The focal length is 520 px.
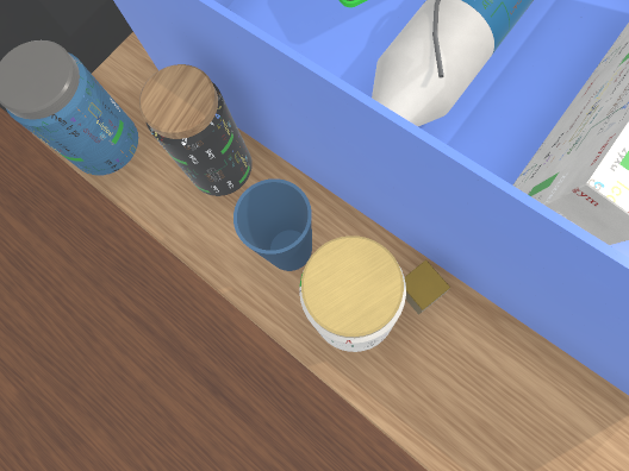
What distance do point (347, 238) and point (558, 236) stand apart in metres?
0.143

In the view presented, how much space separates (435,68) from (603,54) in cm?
22.2

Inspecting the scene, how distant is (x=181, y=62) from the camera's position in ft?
1.661

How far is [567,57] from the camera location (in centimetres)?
56.1

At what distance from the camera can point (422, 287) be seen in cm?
47.6

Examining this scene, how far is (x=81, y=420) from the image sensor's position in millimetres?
1105

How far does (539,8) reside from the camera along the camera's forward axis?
58.1 cm

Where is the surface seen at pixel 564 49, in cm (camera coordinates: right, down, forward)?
(27.3, -20.4, 56.4)

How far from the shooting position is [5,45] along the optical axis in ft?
2.674

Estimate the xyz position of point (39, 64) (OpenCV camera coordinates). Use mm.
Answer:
(-239, -149, 451)

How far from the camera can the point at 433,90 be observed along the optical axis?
0.483 m

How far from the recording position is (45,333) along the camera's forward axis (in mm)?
1163

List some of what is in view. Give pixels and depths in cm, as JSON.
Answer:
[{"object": "jar", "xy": [353, 293], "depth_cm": 37.1}, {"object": "block", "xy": [424, 287], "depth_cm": 47.6}, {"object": "bottle", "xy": [461, 32], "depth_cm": 48.4}]

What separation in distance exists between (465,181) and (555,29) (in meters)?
0.360
